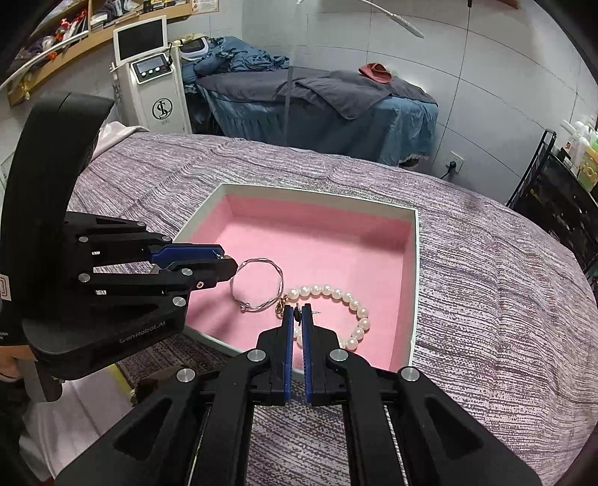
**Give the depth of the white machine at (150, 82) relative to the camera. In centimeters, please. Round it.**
Approx. 81 centimeters

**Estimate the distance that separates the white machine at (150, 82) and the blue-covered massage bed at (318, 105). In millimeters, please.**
Approx. 1028 millimeters

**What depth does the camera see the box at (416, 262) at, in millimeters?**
Approx. 144 millimeters

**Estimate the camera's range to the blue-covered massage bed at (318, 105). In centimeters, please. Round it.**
Approx. 63 centimeters

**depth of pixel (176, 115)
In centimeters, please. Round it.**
Approx. 108 centimeters

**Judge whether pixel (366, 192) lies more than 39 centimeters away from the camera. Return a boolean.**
False

